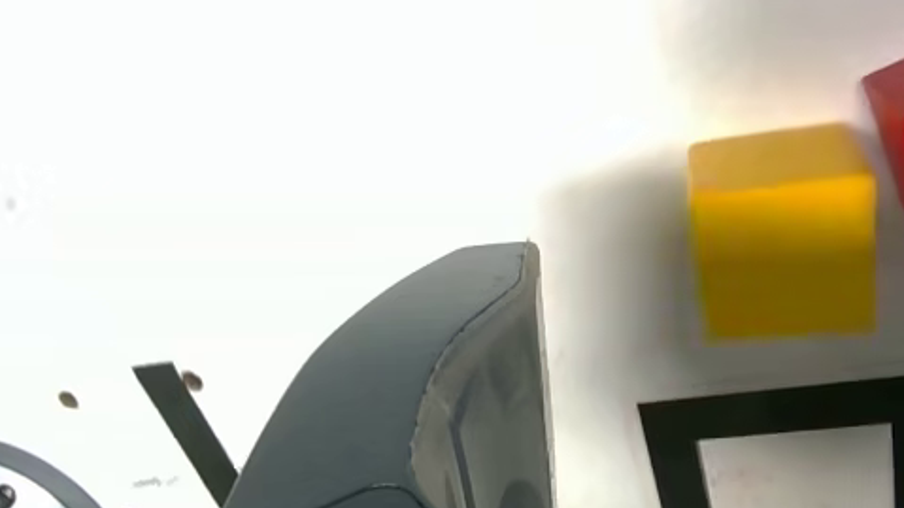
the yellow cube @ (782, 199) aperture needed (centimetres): 4.0
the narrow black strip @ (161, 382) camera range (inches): 11.3
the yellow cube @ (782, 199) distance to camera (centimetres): 16.8
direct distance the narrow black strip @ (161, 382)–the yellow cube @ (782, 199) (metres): 0.241
